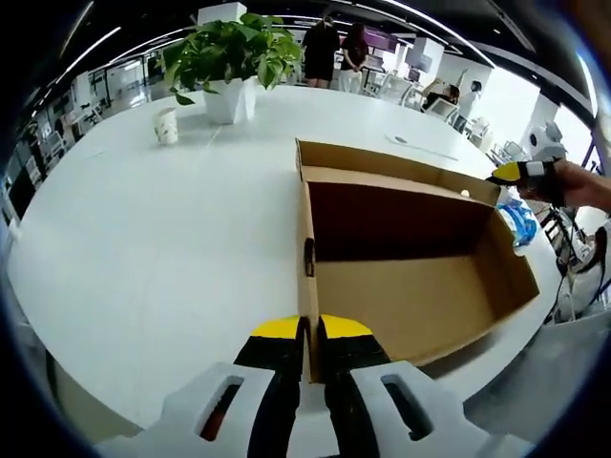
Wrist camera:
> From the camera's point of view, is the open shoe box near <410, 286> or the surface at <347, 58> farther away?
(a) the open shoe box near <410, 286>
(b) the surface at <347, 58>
b
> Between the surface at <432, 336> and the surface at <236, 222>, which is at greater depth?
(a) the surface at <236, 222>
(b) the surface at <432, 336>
a
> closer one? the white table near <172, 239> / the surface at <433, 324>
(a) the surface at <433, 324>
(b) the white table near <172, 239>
a
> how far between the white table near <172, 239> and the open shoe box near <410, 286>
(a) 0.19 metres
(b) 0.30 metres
b
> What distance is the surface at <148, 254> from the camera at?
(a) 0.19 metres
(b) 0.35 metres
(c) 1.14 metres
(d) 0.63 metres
a
